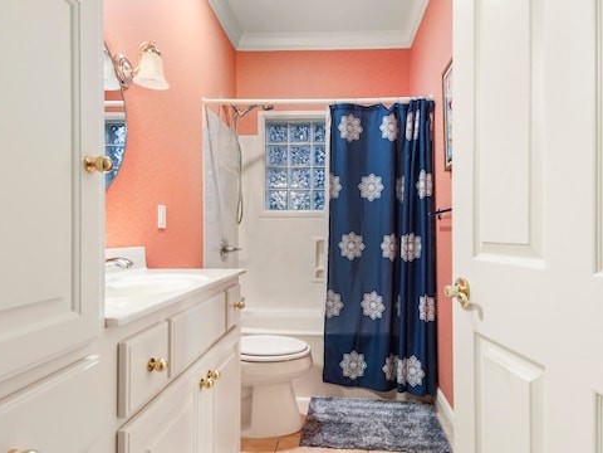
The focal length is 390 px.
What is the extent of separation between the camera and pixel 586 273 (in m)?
0.58

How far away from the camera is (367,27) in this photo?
297 centimetres

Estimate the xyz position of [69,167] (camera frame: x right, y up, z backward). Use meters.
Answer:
(-0.33, 0.08, -0.58)

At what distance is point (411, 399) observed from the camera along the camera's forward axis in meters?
2.39

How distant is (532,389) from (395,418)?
1662mm

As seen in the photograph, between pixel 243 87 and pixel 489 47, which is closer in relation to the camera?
pixel 489 47

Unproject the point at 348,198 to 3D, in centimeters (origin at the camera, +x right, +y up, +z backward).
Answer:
(31, 18, -248)

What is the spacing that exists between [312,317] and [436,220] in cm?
130

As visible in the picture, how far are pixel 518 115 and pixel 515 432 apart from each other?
0.65 meters

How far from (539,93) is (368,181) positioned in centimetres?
178

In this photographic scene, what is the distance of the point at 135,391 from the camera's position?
801 mm

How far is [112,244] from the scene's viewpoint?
1518mm

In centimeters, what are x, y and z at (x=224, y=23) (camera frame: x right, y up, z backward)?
(-54, 145, -280)

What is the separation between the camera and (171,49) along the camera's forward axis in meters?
1.96

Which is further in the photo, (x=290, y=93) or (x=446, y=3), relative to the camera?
(x=290, y=93)

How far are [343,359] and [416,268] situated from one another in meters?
0.74

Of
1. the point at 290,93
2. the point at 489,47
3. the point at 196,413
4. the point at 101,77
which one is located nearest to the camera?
the point at 101,77

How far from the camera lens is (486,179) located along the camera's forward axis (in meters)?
0.88

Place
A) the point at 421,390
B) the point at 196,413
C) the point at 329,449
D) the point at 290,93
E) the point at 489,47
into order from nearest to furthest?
the point at 489,47 < the point at 196,413 < the point at 329,449 < the point at 421,390 < the point at 290,93

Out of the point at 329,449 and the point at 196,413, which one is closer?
the point at 196,413

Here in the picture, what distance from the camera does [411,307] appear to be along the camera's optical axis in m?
2.35

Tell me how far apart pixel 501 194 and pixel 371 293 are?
1.70 m

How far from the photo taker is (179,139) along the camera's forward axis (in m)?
2.05
